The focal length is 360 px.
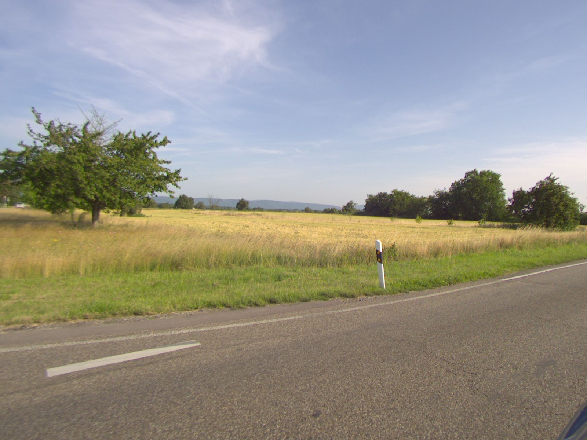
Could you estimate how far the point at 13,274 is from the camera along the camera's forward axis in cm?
1011

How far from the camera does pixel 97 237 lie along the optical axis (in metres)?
16.4

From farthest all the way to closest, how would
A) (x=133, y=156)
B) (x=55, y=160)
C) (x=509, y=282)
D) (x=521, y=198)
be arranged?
1. (x=521, y=198)
2. (x=133, y=156)
3. (x=55, y=160)
4. (x=509, y=282)

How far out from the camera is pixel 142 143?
80.8ft

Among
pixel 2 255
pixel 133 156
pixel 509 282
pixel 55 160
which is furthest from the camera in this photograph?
pixel 133 156

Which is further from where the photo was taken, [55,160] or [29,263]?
[55,160]

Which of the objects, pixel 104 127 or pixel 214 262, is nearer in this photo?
pixel 214 262

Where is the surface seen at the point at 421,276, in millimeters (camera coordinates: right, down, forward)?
(3055, 1290, 8579)

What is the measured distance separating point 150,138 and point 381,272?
63.9ft

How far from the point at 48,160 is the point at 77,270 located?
44.1ft

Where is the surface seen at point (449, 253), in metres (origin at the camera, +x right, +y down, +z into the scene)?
(6.20, 1.30, 14.19)

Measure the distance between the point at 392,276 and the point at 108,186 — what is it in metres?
20.3

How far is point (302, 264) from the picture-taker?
12.0 metres

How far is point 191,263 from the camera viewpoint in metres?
11.2

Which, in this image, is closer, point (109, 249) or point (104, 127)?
point (109, 249)

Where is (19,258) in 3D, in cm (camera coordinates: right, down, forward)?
(-767, 103, 1055)

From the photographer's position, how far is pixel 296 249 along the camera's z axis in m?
13.4

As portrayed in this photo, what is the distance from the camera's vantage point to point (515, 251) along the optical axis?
47.7ft

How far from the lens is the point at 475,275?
361 inches

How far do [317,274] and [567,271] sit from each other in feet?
23.3

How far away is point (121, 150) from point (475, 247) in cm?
2270

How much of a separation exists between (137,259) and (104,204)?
16429mm

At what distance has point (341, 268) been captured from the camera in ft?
36.4
